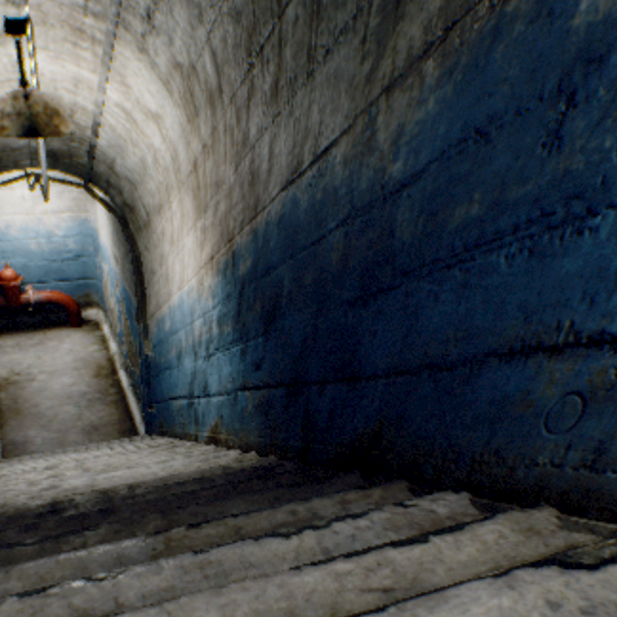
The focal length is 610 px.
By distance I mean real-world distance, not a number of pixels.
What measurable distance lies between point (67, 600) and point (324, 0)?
6.41 ft

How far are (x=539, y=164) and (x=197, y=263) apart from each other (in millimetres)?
2880

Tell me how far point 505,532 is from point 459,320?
0.58 metres

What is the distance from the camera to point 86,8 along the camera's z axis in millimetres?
3237

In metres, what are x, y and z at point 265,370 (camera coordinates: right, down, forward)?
(-0.22, 0.33, 3.05)

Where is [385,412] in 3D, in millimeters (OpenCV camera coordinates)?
(253, 359, 2027)

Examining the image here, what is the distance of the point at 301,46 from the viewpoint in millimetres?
2376

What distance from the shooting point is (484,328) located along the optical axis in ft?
5.17

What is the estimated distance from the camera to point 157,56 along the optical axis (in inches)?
134

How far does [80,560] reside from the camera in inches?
58.6

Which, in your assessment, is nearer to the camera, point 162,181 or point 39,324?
point 162,181

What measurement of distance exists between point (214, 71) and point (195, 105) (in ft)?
1.19

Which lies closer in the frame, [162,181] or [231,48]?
[231,48]

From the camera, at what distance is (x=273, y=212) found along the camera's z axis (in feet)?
9.08

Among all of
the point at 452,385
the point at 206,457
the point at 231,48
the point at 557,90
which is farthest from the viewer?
the point at 206,457

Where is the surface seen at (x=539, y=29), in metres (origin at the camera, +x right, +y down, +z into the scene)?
(0.46, -0.54, 1.40)

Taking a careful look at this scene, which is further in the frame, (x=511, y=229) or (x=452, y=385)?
(x=452, y=385)

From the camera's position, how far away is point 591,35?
1.29 m

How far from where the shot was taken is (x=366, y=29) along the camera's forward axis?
1.99m

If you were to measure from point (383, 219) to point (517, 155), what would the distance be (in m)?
0.56

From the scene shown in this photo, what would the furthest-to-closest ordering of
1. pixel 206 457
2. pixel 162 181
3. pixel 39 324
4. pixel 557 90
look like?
pixel 39 324 → pixel 162 181 → pixel 206 457 → pixel 557 90

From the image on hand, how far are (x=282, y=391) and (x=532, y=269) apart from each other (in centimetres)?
163

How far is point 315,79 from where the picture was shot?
7.58 ft
